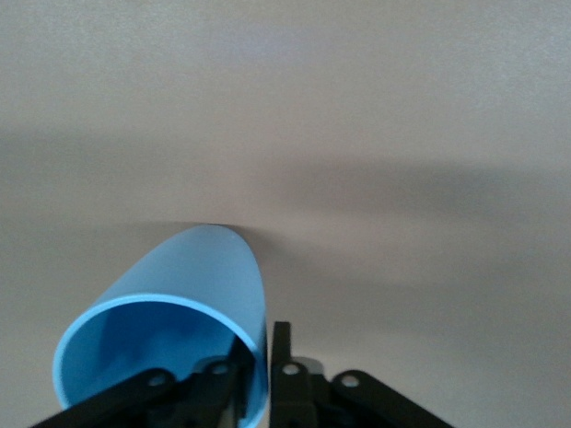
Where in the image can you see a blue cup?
(176,316)

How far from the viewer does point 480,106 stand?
195 mm

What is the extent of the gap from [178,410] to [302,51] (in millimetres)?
173

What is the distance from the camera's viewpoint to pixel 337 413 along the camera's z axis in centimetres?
10.5

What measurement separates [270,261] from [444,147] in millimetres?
125

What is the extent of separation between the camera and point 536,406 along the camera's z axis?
0.26m

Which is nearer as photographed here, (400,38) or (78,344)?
(78,344)

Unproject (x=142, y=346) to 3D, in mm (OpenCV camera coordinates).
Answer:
(-71, 65, 176)

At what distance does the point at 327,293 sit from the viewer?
0.771 feet

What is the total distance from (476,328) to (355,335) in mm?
83

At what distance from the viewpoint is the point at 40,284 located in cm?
23.9

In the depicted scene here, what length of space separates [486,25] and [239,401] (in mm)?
213

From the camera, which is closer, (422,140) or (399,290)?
(422,140)

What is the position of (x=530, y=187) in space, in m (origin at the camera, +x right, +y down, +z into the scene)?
(0.146, -0.016, 0.209)

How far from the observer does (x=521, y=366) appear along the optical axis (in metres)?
0.25

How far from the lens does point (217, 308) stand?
4.93 inches

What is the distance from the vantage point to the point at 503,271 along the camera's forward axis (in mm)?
227

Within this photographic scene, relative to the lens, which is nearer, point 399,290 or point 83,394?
point 83,394
